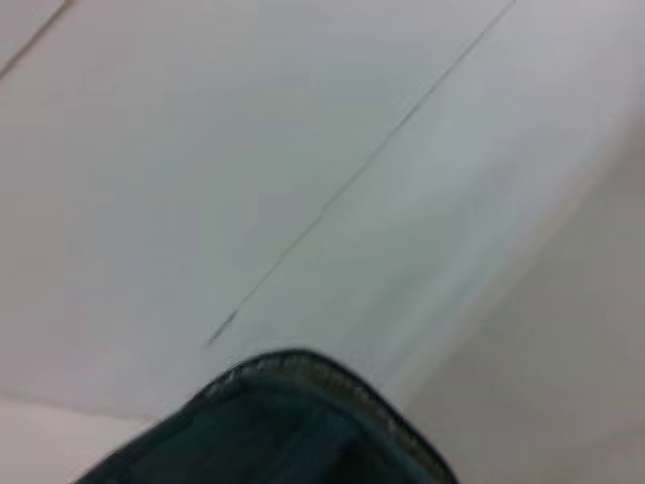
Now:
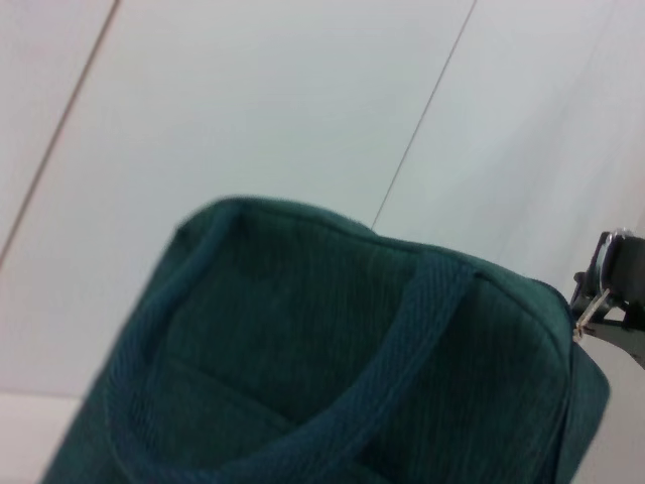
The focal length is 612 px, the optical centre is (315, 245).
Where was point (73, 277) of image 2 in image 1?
out of view
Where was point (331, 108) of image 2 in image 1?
[288, 134]
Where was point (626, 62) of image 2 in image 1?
[559, 148]
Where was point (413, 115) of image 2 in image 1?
[363, 157]
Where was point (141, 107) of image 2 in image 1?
[85, 90]
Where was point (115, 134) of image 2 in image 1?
[44, 113]
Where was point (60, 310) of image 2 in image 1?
out of view
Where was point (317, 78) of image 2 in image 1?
[285, 102]
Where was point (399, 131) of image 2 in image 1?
[344, 169]
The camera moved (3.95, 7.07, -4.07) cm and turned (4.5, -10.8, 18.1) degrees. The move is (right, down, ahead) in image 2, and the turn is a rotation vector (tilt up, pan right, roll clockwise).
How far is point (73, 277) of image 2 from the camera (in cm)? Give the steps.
Same point in image 1: out of view, so can't triangulate
Depth ~ 43.9 cm
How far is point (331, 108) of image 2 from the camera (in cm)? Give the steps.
Same point in image 1: (288, 134)
Lens distortion: small
With the camera's turn undone = (288, 134) rotated by (-4.5, 10.8, -18.1) degrees = (376, 178)
Disparity in y = 178 - 108 = 70 px
Pixels from centre = 178 - 245 = -67 px
Depth = (focal length * move down - pixels from centre * move ahead) / disparity = (612 * 7.07 - (-67) * (-4.07)) / 70 = (4326.84 - 272.69) / 70 = 4054.15 / 70 = 57.9 cm
